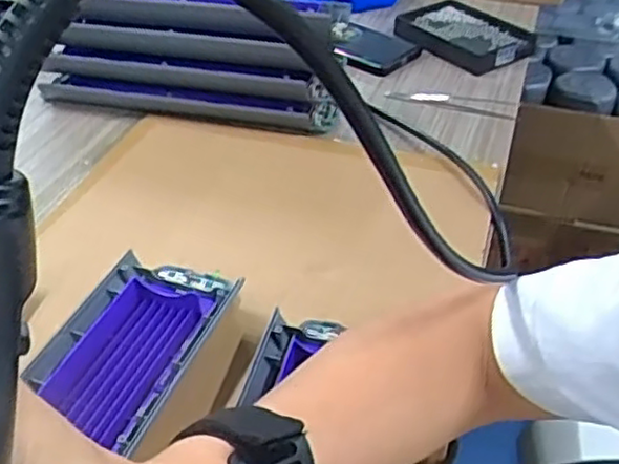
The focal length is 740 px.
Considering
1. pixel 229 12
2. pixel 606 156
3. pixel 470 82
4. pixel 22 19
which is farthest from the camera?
pixel 606 156

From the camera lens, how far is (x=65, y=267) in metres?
0.577

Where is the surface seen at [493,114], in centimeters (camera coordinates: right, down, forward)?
(18.2, -11.6, 73.2)

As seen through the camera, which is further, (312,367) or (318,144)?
(318,144)

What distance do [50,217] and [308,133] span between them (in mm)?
249

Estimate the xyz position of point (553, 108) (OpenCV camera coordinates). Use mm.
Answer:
(336, -170, 1020)

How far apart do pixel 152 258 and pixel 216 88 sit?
17.9cm

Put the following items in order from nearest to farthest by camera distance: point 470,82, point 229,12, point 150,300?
point 150,300 → point 229,12 → point 470,82

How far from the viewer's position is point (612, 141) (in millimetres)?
1028

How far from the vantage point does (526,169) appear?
105.9cm

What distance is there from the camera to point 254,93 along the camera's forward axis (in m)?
0.697

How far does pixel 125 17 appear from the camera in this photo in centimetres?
70.8

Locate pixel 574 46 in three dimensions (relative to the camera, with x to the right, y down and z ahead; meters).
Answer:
(0.405, -0.283, 1.136)

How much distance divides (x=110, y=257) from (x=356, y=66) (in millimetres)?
353

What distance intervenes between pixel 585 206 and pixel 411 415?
33.72 inches

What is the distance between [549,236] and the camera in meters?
1.114

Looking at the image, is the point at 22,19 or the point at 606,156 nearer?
the point at 22,19

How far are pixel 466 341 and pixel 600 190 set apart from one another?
81.5cm

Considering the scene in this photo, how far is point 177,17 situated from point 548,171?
60.1 cm

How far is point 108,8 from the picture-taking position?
706 mm

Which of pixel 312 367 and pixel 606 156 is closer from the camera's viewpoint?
pixel 312 367

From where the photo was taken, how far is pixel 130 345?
1.464 feet

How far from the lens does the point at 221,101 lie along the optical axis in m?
0.711
